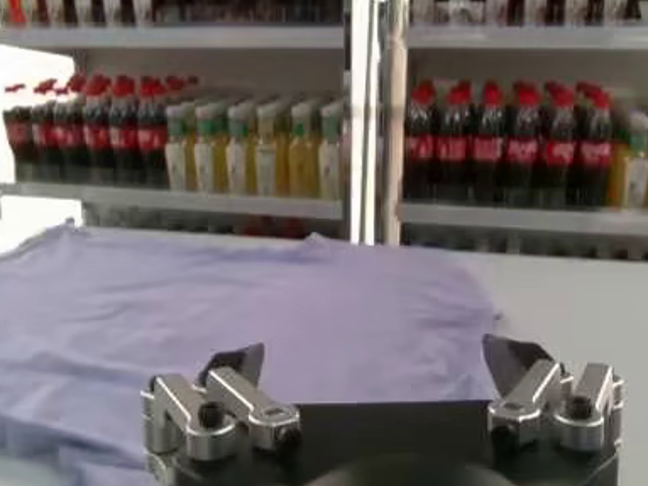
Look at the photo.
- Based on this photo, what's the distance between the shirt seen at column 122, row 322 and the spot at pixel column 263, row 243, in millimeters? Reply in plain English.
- Just about 158 millimeters.
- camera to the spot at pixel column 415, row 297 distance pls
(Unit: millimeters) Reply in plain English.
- 422 millimeters from the camera.
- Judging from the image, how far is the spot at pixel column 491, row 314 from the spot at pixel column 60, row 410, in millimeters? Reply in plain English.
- Approximately 280 millimeters.
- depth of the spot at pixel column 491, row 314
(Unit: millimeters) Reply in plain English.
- That's 398 millimeters.
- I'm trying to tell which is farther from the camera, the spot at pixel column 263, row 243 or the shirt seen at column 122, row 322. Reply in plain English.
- The spot at pixel column 263, row 243 is further.
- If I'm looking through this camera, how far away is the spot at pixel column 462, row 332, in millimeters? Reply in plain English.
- Close to 378 millimeters.
